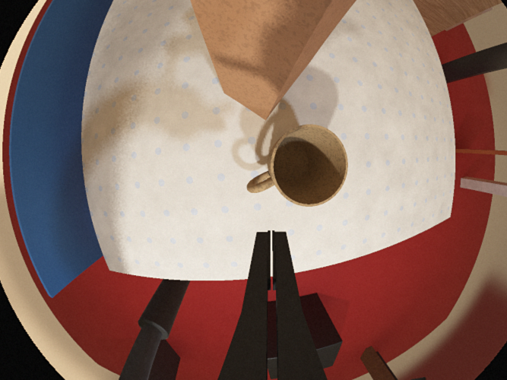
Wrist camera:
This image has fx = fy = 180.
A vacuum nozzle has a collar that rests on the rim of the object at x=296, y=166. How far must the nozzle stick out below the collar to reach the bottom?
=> About 11 cm
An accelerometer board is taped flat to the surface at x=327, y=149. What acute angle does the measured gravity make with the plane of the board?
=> About 4°
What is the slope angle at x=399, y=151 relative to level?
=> About 0°
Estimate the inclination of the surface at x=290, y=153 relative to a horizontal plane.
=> About 0°
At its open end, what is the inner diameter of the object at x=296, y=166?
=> About 8 cm
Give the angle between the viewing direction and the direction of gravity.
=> About 11°
